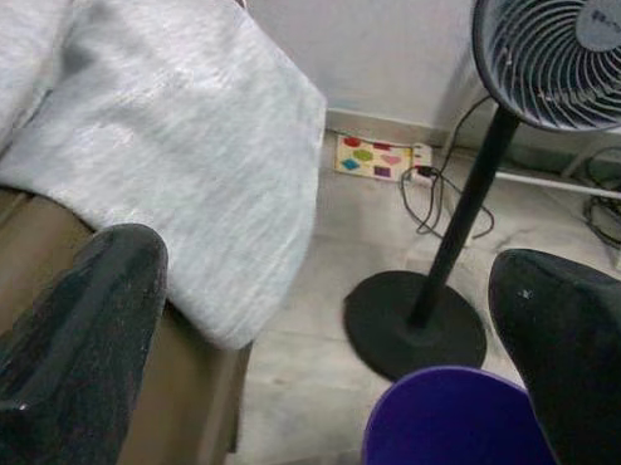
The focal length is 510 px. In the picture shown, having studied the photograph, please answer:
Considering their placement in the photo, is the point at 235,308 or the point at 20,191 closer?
the point at 20,191

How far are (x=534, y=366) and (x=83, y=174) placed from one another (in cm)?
13.8

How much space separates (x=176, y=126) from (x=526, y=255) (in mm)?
139

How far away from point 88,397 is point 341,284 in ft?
3.343

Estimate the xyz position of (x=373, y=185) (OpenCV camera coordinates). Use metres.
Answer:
(0.165, -0.122, 1.343)

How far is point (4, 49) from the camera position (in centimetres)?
13.2

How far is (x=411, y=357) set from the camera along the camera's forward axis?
0.955m

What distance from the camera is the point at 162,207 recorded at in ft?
0.593

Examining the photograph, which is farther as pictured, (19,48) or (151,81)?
(151,81)

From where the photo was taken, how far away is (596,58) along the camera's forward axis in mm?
553

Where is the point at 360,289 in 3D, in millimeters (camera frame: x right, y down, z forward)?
(101, 119, 1055)

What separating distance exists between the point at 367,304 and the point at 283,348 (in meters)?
0.199

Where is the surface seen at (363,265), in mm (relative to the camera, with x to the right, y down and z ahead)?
(116, 74, 1127)

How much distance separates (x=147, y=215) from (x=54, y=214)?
3.1cm

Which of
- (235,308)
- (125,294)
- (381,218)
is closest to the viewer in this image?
(125,294)

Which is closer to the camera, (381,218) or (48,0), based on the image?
(48,0)

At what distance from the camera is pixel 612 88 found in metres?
0.570

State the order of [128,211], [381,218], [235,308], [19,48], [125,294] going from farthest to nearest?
[381,218]
[235,308]
[128,211]
[19,48]
[125,294]

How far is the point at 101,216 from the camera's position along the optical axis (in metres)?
0.160

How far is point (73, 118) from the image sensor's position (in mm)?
164

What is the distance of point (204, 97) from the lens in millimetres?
203

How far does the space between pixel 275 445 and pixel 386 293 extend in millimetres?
383

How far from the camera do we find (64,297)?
6.9 centimetres
